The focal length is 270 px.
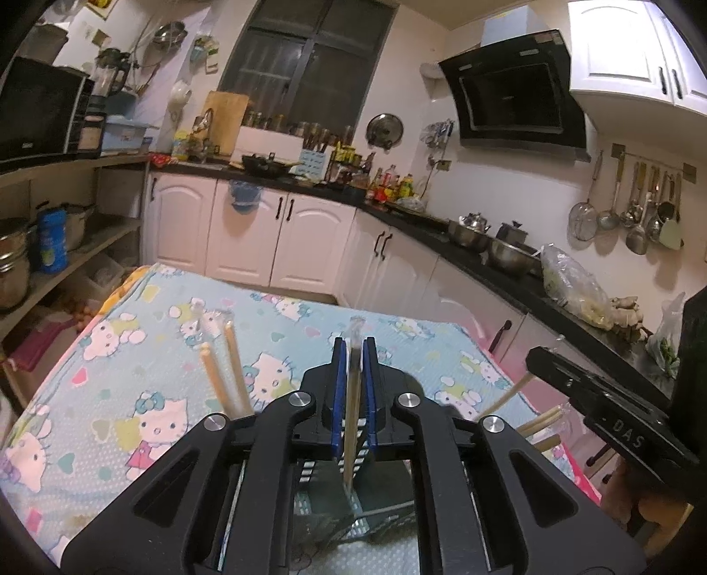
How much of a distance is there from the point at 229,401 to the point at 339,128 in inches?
84.13

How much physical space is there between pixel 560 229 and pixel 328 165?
1584mm

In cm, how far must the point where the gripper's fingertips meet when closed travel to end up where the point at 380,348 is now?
36.3

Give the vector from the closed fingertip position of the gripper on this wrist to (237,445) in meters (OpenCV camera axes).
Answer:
(-0.031, 0.009, -0.071)

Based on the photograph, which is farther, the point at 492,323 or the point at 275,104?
the point at 275,104

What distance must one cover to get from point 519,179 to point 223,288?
1364 mm

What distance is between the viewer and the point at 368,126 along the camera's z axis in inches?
72.34

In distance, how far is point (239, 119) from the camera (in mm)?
1534

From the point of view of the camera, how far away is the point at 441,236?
3.117 ft

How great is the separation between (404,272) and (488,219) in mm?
652

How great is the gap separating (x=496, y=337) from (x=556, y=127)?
38.45 inches

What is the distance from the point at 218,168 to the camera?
49.81 inches

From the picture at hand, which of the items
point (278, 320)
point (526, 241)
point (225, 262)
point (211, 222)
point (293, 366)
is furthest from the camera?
point (225, 262)

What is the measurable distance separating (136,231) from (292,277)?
0.995 meters

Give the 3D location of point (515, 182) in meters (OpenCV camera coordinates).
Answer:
(0.826, -0.508, 1.141)

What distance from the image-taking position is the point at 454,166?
159.7 centimetres

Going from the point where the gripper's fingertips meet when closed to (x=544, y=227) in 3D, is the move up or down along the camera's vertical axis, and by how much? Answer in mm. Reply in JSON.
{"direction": "up", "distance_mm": 280}

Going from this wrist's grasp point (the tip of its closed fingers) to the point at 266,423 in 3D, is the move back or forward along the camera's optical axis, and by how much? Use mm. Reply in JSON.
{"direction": "back", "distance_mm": 66}

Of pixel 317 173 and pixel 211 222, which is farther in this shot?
pixel 317 173

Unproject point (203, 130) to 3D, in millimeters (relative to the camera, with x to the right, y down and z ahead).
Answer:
(-936, -951, 1333)

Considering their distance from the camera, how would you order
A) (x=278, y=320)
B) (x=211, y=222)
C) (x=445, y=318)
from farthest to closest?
(x=211, y=222), (x=445, y=318), (x=278, y=320)

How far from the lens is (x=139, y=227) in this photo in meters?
1.133

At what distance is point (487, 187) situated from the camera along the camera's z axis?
132.1cm

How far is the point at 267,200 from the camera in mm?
1370

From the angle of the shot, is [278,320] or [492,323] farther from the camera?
[492,323]

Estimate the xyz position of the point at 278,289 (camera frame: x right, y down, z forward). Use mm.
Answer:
(-454, 45, 1625)

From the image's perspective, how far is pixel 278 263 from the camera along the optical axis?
61.10 inches
